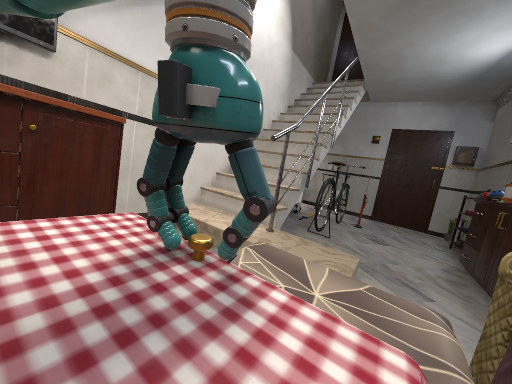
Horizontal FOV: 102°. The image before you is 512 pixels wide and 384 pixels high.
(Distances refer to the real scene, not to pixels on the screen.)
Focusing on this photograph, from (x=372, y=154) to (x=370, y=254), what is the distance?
3298 millimetres

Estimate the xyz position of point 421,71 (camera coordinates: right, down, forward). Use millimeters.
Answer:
(2630, -1915, 3323)

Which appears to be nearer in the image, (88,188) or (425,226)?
(88,188)

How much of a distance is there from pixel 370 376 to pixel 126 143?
2185mm

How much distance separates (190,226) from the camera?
211mm

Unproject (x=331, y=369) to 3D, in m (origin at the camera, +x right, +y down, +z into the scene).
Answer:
(0.039, 0.091, 0.108)

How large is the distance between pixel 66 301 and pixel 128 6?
2361 mm

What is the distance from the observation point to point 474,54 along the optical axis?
2.748m

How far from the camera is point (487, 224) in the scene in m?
1.985

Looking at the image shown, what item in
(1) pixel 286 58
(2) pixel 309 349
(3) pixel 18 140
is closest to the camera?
(2) pixel 309 349

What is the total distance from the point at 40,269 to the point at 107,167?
1482 mm

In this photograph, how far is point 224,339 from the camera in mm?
114

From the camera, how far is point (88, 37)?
1.510m

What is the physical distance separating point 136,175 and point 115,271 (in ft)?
6.894

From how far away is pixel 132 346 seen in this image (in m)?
0.101

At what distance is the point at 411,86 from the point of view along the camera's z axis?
3.835m

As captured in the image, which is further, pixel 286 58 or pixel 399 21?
pixel 286 58

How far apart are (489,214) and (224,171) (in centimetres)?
288.9

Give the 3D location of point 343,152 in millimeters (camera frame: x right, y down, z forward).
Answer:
(2181, -984, 5212)

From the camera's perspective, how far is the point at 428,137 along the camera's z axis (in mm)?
4295

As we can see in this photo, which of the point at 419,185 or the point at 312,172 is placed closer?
the point at 312,172

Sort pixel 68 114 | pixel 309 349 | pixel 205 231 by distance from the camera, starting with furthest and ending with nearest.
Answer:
pixel 205 231 → pixel 68 114 → pixel 309 349

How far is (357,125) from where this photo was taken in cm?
503.8
